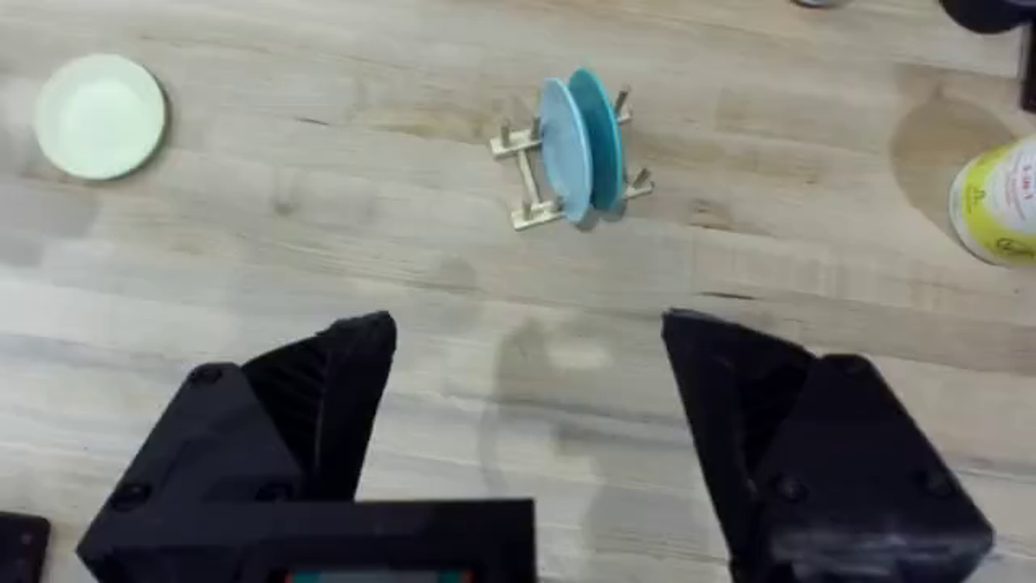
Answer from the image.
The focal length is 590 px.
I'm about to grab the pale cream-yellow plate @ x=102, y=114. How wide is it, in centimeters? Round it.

13 cm.

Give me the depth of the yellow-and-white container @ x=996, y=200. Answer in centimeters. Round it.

48 cm.

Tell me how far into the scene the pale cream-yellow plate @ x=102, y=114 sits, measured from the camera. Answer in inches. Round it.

21 in.

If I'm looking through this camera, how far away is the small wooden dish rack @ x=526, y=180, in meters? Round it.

0.52 m.

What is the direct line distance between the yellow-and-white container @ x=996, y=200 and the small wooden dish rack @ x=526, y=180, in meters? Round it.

0.38 m.

